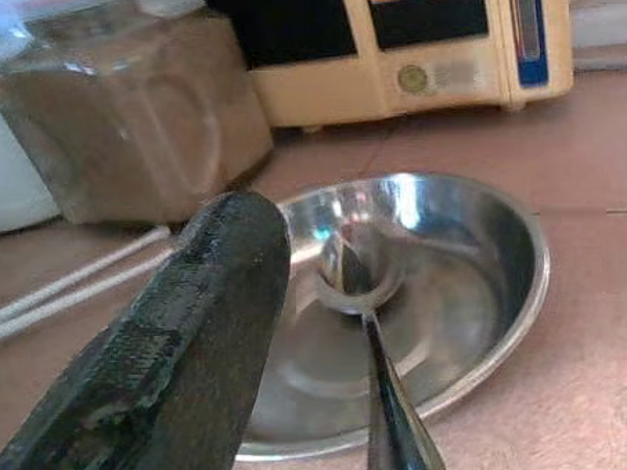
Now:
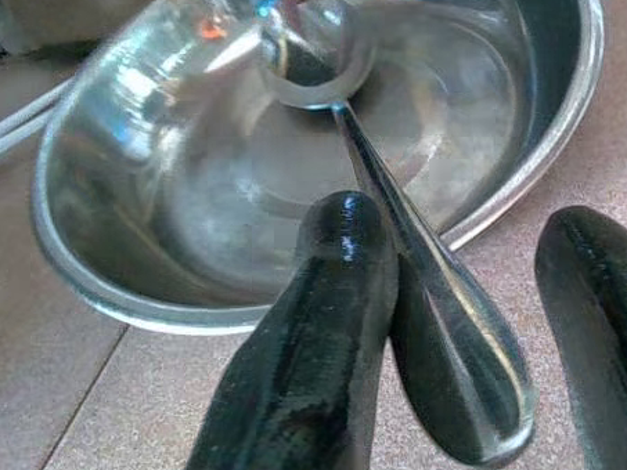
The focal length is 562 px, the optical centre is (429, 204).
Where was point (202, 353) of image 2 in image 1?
out of view
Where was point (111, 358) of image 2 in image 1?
out of view
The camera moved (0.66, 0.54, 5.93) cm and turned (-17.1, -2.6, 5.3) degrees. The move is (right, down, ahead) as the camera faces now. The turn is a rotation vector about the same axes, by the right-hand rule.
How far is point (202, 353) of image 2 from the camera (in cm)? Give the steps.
Match in image 1: out of view, so can't triangulate
Estimated depth ≈ 15.9 cm
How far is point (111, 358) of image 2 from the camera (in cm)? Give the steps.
Match in image 1: out of view, so can't triangulate
Estimated depth ≈ 16.8 cm
